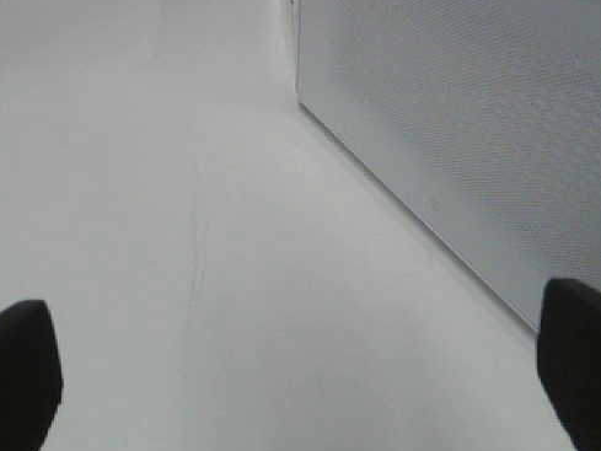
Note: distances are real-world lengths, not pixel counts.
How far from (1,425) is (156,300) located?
325mm

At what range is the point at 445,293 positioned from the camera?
429mm

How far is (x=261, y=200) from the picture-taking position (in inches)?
18.91

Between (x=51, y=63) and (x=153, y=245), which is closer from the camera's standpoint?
(x=153, y=245)

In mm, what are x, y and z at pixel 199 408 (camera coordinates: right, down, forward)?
(-61, 110, 376)

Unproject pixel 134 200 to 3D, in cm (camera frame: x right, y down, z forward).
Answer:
(-13.1, -2.0, 47.8)

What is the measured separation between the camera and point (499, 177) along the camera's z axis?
0.363m

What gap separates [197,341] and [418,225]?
7.33 inches

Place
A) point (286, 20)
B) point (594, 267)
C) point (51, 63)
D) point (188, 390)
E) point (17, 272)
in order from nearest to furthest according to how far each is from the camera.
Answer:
point (594, 267) < point (188, 390) < point (17, 272) < point (51, 63) < point (286, 20)

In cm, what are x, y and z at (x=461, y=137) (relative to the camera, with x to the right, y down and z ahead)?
(10.1, -5.5, 37.6)

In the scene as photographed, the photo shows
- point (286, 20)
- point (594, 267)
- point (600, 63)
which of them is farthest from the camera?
point (286, 20)

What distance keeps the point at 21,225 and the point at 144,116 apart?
144 mm

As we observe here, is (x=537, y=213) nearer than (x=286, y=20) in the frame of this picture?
Yes

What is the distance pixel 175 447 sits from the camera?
362mm

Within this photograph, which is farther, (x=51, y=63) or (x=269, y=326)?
(x=51, y=63)

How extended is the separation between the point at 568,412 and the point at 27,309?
3.96 inches

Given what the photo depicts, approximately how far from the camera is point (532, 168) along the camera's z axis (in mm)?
337

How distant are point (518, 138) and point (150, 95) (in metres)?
0.350

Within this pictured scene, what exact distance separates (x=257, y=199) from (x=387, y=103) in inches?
5.08

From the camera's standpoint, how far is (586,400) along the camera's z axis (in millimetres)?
108

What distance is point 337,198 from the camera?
483mm

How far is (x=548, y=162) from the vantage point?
1.067ft

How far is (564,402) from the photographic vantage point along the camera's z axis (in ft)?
0.381
